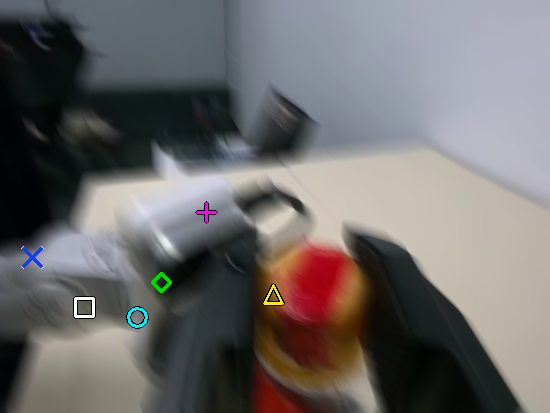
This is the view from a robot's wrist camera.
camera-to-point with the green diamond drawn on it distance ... 0.126 m
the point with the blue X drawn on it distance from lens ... 0.205 m
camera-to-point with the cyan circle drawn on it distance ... 0.162 m
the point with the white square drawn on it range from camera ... 0.207 m
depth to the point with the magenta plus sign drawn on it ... 0.130 m
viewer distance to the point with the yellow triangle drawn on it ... 0.081 m
